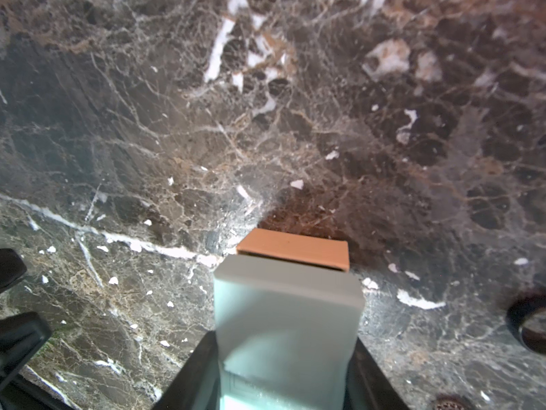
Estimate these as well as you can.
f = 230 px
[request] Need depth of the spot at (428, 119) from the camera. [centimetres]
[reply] 9.3 cm.
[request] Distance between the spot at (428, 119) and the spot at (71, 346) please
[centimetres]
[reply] 29.2 cm.
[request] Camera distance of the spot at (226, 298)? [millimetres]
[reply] 78 mm.
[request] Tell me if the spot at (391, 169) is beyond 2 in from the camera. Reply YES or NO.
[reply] YES.
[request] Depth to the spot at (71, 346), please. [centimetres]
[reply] 19.4 cm.
